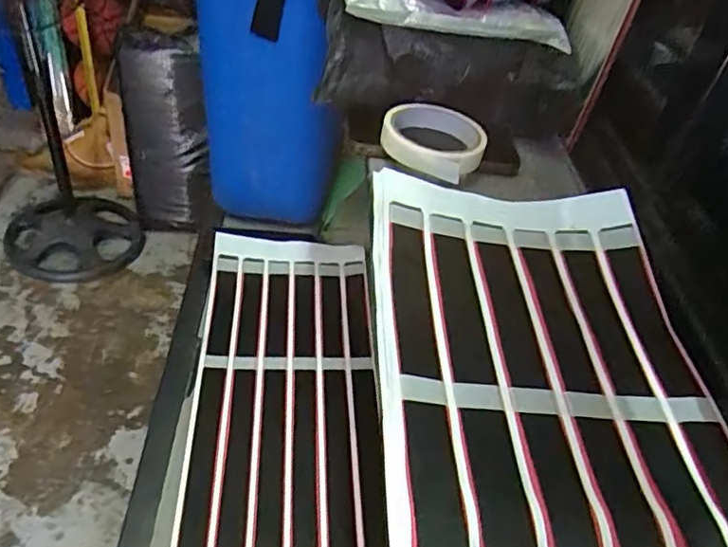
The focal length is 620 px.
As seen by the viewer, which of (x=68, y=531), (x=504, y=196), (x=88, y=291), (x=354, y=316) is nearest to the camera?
(x=504, y=196)

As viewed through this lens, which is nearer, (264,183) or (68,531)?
(264,183)

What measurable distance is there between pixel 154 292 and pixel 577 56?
1.631m

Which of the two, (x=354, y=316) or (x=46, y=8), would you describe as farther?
(x=46, y=8)

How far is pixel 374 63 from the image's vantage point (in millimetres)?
617

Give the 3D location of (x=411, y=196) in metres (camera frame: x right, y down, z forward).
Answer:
(0.038, -0.060, 0.491)

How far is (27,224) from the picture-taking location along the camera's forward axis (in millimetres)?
2152

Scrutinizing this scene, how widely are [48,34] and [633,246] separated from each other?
8.048 feet

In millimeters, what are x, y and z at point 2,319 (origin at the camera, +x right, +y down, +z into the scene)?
(-1044, 137, 1803)

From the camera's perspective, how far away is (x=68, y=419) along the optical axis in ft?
5.202

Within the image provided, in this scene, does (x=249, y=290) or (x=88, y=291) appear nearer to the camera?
(x=249, y=290)

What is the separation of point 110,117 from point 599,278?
2.154 m

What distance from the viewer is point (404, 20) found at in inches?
22.77

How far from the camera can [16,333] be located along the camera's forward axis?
1755 mm

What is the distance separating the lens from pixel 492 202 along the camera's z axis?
52.4 cm

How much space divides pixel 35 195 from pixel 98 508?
1353 mm

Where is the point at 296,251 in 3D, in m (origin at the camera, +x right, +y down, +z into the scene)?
(-0.096, -0.030, 0.887)

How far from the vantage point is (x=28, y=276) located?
6.409 ft

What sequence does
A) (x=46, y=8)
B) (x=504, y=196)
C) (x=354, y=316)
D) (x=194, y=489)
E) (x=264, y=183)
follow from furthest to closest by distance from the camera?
(x=46, y=8) → (x=264, y=183) → (x=354, y=316) → (x=194, y=489) → (x=504, y=196)

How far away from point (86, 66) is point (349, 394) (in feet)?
7.307

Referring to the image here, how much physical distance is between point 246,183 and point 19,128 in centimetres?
200.3

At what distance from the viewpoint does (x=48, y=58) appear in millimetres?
2372

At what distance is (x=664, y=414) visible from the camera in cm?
37.5
